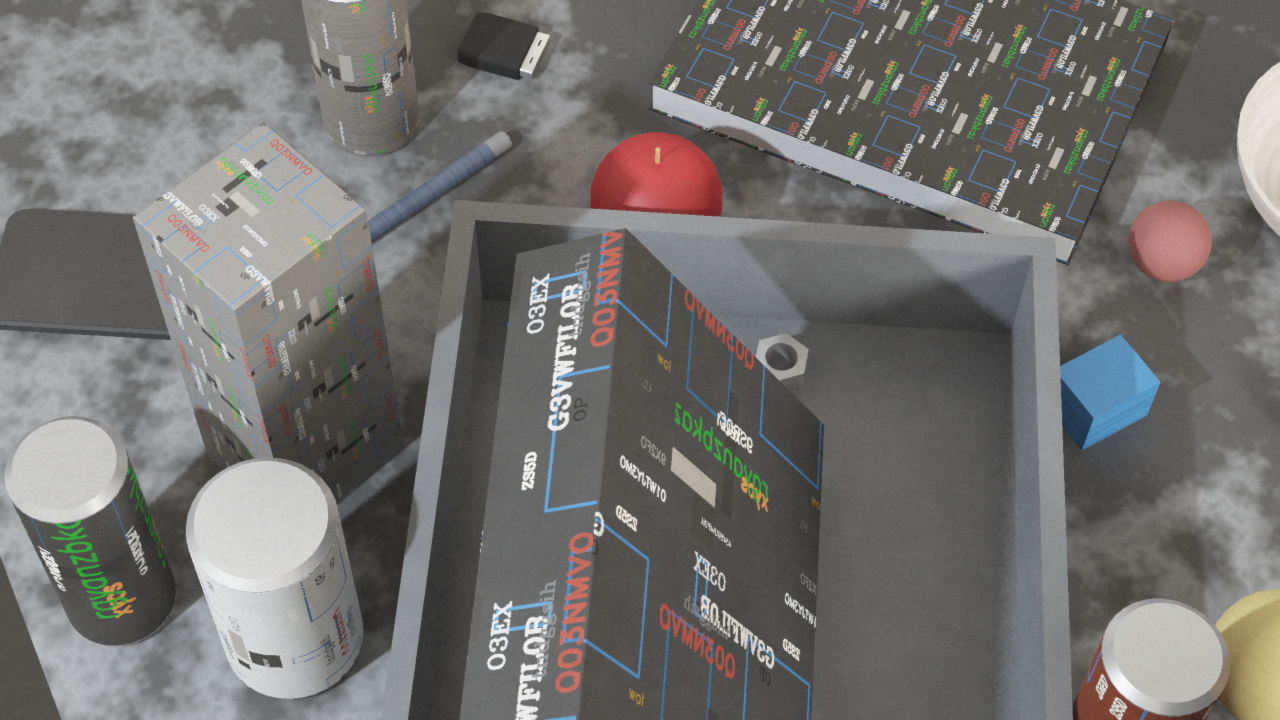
Which one is closer up, the ball at [1169, 241] or the can at [276, 576]? The can
Compute the depth of the nut at [788, 352] in camera coordinates. Roughly is fine. Say it as you would aloud. One thousand one hundred forty millimetres
Depth of the point at [879, 347] from the viewer? Roughly is fine. Say it as you would aloud. One thousand one hundred forty-nine millimetres
